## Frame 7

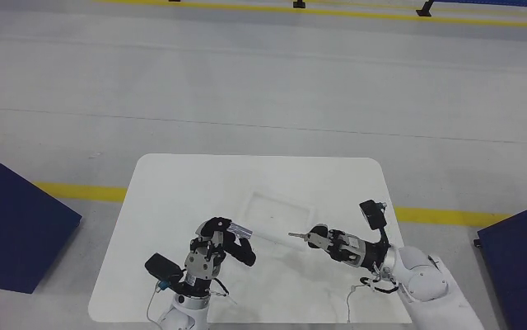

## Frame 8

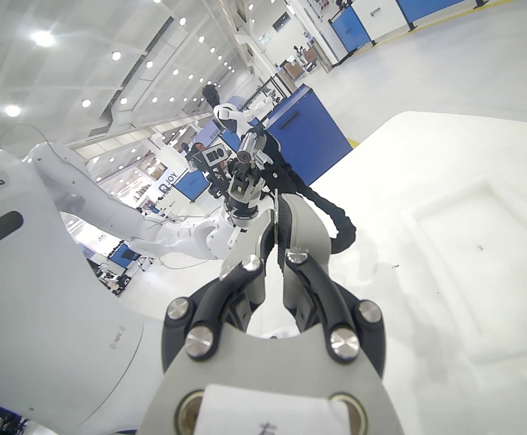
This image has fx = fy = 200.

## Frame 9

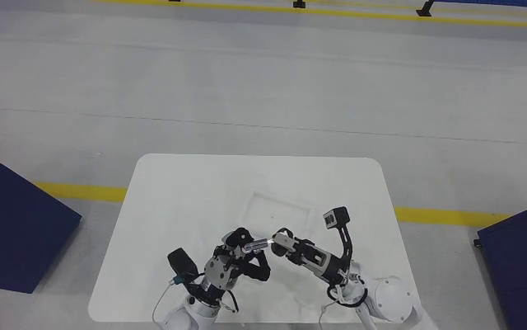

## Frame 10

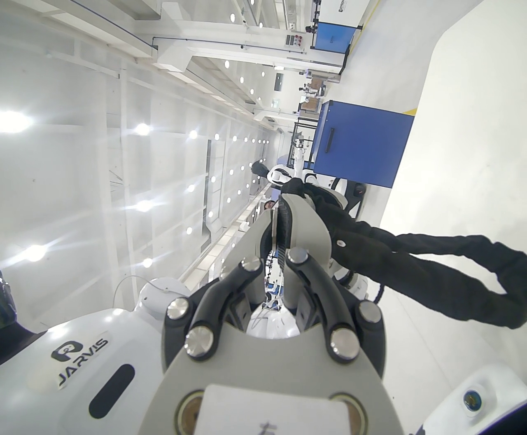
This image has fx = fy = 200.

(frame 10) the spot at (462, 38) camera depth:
41.0 cm
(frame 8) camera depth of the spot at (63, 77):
298.1 cm
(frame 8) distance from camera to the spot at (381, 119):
197.2 cm
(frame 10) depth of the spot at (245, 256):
9.3 cm
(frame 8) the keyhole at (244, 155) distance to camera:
26.5 cm
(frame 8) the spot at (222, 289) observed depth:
7.4 cm
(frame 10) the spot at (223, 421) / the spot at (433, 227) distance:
51.6 cm
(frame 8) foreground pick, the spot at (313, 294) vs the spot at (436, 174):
the spot at (313, 294)
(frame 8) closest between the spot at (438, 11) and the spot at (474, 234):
the spot at (474, 234)
